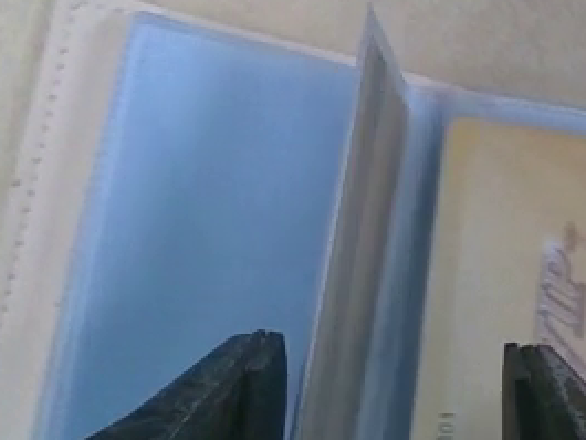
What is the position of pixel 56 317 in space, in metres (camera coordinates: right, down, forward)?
(-0.043, 0.018, 0.185)

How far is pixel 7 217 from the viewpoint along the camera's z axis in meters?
0.184

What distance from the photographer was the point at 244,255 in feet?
0.573

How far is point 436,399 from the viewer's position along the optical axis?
178 mm

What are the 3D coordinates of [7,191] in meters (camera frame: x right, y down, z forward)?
(-0.051, -0.005, 0.185)

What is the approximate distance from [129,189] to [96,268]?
0.049 feet

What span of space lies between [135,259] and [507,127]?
7.3cm

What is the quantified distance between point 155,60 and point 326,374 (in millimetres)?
63

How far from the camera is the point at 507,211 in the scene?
0.592 feet

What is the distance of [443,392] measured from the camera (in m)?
0.178

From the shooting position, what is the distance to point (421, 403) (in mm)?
178

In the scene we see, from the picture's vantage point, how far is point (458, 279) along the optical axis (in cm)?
17.9

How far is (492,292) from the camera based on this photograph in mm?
179

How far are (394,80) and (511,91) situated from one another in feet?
0.096

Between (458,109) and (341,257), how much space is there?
0.039 meters

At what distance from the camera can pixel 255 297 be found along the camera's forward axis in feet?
0.576

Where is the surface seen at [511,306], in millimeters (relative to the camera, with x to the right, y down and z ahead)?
(42, 17, 179)

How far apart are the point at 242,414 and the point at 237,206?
0.062m
